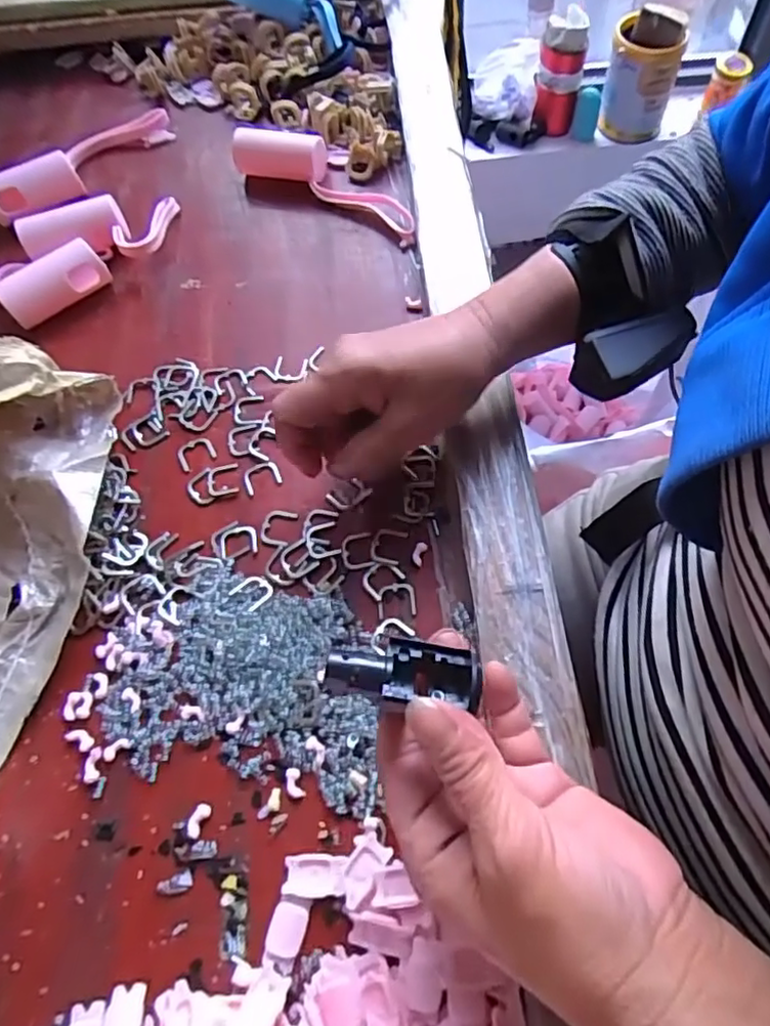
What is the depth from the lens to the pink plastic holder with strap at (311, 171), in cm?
44.3
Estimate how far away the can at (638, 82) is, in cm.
114.2
